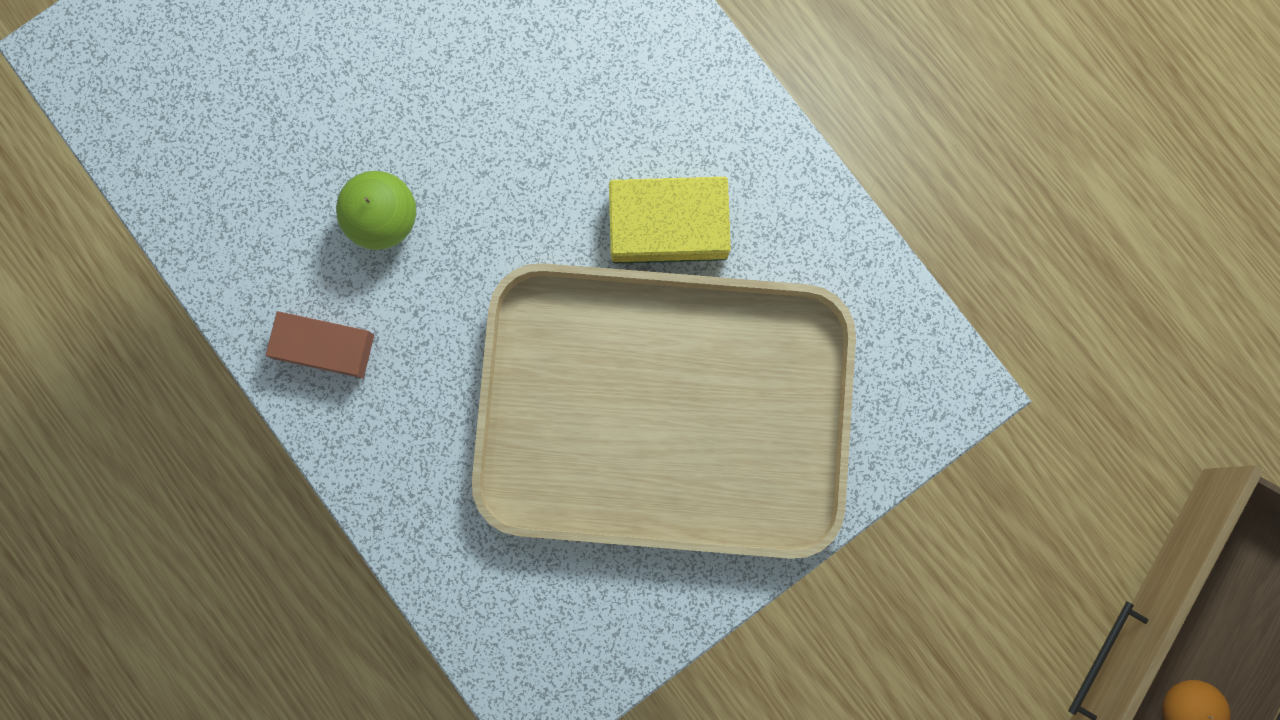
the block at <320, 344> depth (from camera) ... 103.2 centimetres
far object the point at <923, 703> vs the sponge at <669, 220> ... the point at <923, 703>
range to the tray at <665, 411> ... 104.9 centimetres
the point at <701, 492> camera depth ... 104.1 centimetres
